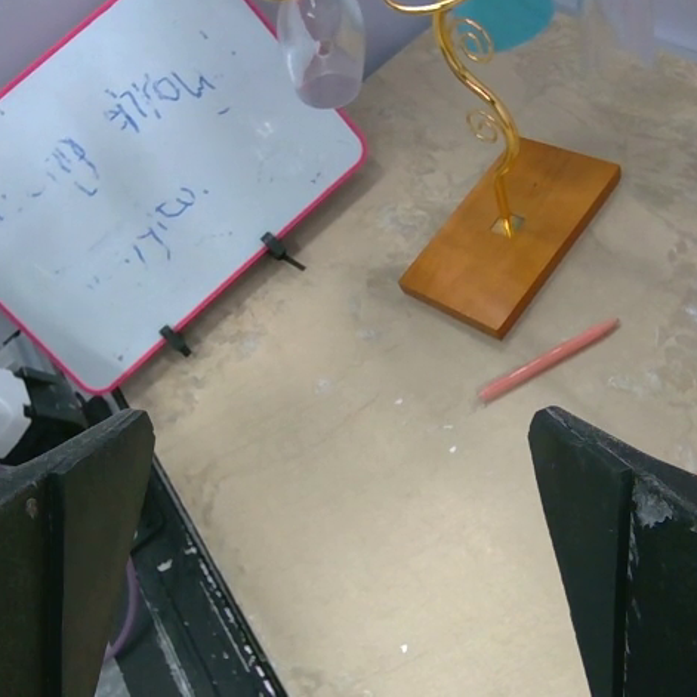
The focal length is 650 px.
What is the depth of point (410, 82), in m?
0.823
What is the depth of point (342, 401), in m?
0.623
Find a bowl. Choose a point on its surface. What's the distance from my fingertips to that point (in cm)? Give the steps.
Where the fingertips would meet: at (339, 418), depth ≈ 15.0 cm
Bowl: at (321, 48), depth ≈ 48.6 cm
Ahead = object depth - fingertip depth = 48.6 - 15.0 = 33.6 cm
Right of the fingertips ≈ -1.7 cm
Down from the fingertips ≈ -24.6 cm
Distance = √(ahead² + right² + down²) = √(33.6² + (-1.7)² + (-24.6)²) = 41.7 cm
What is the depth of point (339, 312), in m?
0.677
